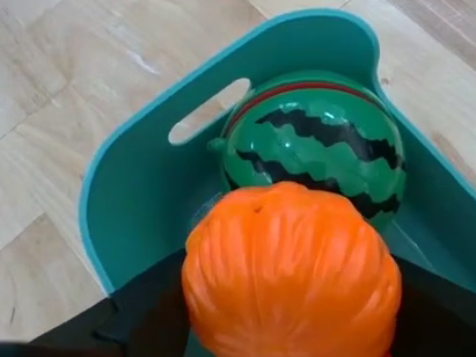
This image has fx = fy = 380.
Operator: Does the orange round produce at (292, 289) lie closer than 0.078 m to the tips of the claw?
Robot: yes
